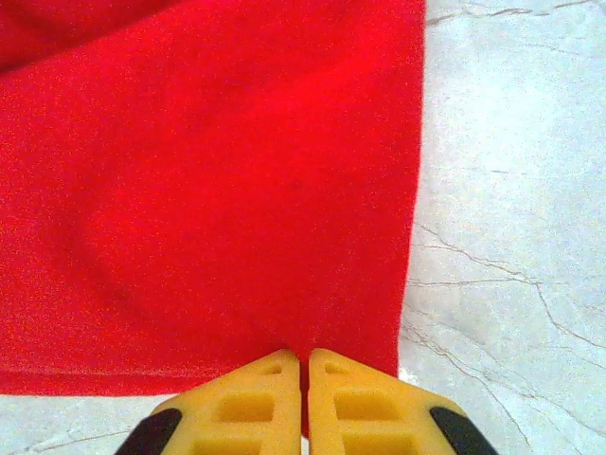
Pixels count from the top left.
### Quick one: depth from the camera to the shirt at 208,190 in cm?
12.2

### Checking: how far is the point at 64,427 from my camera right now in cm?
14.0

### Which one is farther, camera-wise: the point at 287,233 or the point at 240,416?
point at 287,233

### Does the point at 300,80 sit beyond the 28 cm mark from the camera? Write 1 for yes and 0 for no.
0

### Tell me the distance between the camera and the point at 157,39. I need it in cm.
11.6

